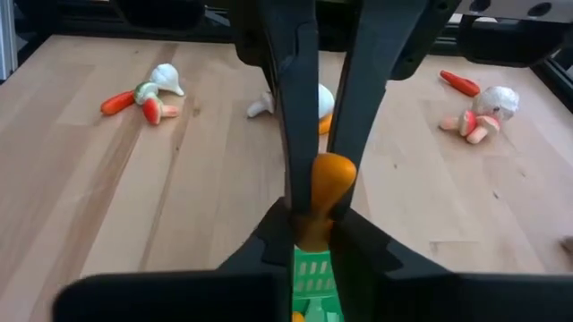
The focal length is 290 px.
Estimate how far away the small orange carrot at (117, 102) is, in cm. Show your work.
Actual span ~ 3.8 cm
Edges: (101, 111), (133, 95)
Span in pixels = sqrt((133 - 101)**2 + (111 - 95)**2) = 36 px
Depth = focal length * actual span / span in pixels = 290 * 3.8 / 36 = 30.6 cm
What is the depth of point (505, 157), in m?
0.322
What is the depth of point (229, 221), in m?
0.252
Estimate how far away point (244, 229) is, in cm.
24.8
